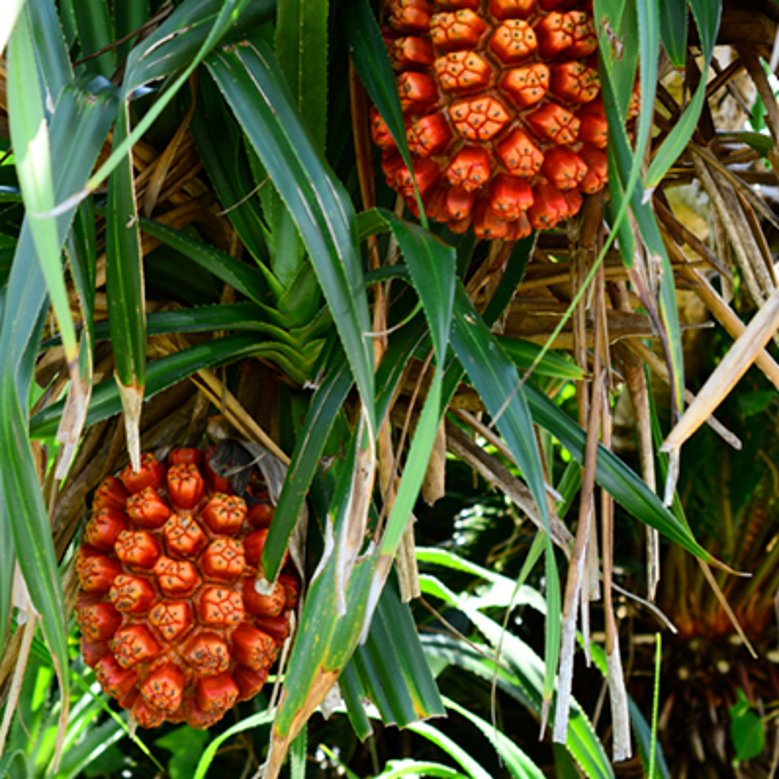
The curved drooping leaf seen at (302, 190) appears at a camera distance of 67.6 cm.
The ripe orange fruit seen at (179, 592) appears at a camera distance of 78.3 cm.
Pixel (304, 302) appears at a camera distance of 82.5 cm.
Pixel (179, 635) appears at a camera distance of 78.2 cm.
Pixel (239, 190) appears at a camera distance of 82.6 cm.
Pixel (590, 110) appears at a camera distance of 72.2 cm.
